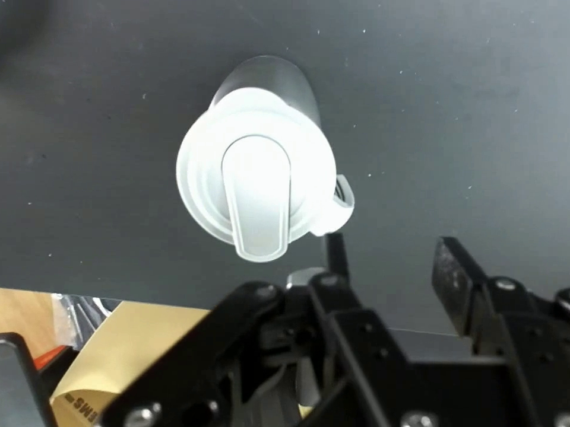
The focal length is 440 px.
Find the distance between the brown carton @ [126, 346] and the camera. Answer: 828 mm
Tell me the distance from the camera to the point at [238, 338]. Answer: 100 mm
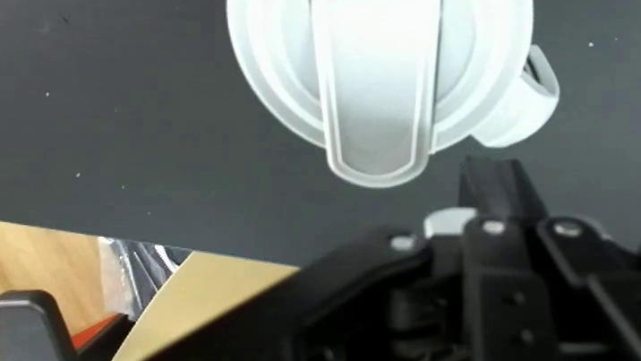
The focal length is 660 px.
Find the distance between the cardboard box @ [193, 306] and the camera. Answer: 822 mm
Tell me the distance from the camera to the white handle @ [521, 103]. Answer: 208 mm
